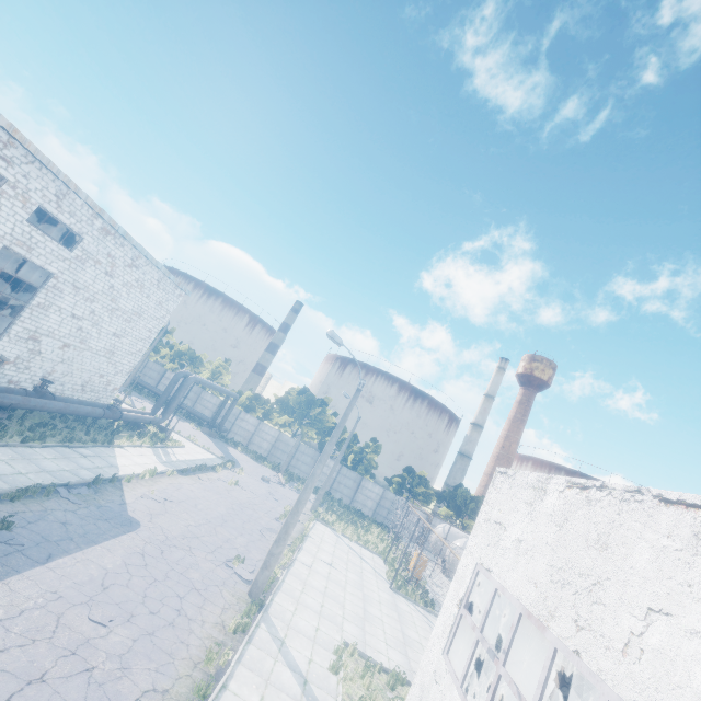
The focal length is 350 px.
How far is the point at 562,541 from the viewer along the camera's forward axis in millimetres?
6965

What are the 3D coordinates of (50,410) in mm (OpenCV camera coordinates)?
(-15117, 3012, 17688)

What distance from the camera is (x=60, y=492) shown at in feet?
41.7

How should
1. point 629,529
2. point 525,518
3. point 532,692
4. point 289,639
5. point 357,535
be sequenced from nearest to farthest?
point 629,529, point 525,518, point 532,692, point 289,639, point 357,535

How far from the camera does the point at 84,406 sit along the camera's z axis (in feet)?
65.3

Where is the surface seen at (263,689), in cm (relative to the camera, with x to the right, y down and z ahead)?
(-223, 867, 896)

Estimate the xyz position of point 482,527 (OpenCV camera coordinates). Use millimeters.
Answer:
(4004, 5366, 10633)

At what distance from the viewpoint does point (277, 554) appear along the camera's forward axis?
42.7ft

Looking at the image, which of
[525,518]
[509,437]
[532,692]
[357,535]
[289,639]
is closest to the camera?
[525,518]

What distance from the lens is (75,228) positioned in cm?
1920

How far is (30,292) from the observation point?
19.5 m

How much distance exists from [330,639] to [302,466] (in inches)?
1210

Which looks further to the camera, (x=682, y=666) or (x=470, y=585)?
(x=470, y=585)

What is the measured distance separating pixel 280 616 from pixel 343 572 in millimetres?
8197

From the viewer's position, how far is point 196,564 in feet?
42.3

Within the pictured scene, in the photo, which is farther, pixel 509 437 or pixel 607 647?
pixel 509 437

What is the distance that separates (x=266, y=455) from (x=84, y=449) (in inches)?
1063

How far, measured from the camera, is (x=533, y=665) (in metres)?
20.9

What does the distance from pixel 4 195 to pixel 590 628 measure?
80.5ft

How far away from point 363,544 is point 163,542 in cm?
1824

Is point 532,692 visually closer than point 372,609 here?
Yes

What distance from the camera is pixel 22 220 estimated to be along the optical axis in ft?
55.1

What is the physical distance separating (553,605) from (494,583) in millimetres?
2507
